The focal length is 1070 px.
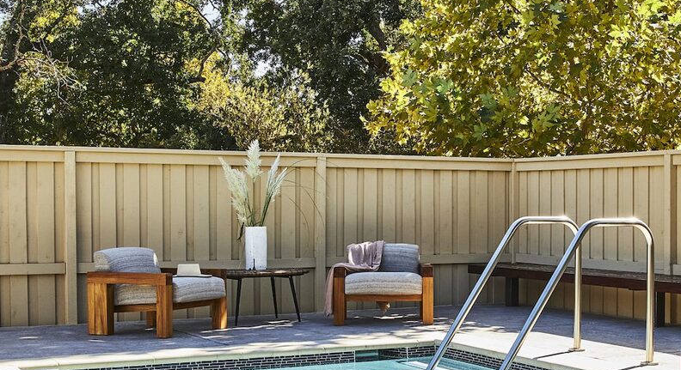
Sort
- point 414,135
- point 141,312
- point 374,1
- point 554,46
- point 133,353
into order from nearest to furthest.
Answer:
point 133,353 → point 141,312 → point 554,46 → point 414,135 → point 374,1

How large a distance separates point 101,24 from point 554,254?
12.2 meters

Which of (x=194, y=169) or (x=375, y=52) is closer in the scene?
(x=194, y=169)

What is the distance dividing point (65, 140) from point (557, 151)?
10552 millimetres

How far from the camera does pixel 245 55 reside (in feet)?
73.0

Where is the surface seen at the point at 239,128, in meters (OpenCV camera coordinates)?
(-2.06, -1.17, 22.62)

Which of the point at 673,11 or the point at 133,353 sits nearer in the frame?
the point at 133,353

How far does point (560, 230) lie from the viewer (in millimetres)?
9347

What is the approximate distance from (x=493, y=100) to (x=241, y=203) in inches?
176

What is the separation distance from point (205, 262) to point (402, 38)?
35.7 ft

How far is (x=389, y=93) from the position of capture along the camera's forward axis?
13.6m

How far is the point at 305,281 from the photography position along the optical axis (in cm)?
940

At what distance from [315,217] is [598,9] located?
4674 mm

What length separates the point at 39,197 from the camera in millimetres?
8440

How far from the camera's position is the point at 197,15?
21034 millimetres

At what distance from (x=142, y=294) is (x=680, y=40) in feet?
24.7

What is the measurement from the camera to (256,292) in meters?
9.25

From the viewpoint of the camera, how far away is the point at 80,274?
8.60 metres

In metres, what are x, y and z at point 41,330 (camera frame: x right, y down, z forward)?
(-2.18, 1.07, 8.16)

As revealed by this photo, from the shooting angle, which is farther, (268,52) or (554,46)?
(268,52)

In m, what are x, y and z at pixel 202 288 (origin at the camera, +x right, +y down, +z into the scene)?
(-1.00, 0.77, 8.02)

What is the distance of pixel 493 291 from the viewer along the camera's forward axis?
10.1 meters

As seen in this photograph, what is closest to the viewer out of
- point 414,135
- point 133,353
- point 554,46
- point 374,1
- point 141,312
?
point 133,353
